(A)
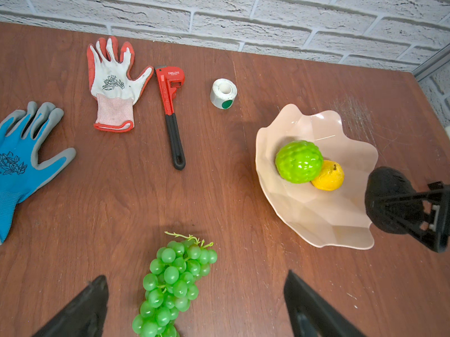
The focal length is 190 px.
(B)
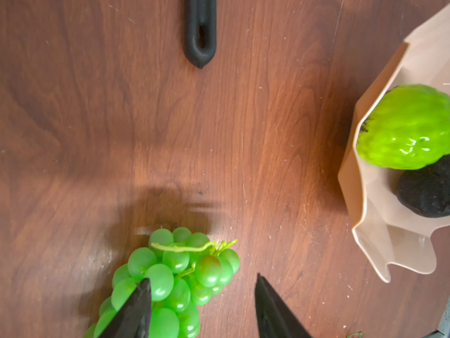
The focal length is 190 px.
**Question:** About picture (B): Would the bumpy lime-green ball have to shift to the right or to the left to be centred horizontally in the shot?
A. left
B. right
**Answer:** A. left

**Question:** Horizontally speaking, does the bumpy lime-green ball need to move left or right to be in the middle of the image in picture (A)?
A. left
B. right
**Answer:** A. left

